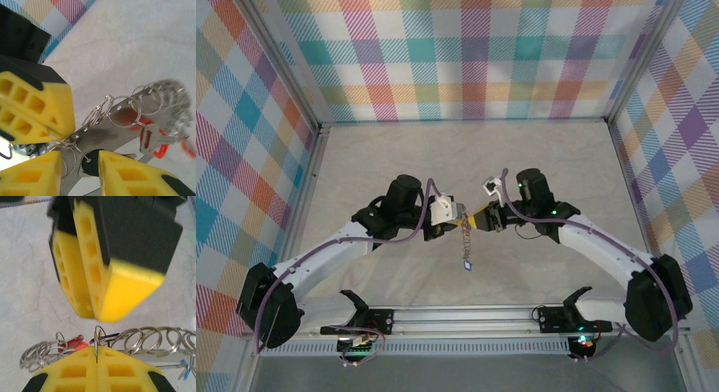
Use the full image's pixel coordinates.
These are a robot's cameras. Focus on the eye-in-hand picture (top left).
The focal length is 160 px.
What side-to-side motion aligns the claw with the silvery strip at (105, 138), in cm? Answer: 1.9 centimetres to the right or so.
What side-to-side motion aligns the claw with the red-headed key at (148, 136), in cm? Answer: 5.3 centimetres to the right or so.
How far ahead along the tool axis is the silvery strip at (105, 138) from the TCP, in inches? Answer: Close to 0.9 inches.
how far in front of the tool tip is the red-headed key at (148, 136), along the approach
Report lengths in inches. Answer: 1.2 inches ahead.
